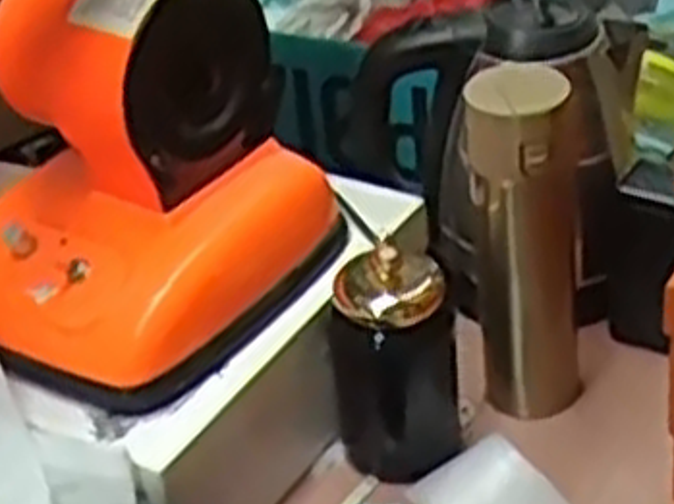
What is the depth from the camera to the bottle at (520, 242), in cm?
89.2
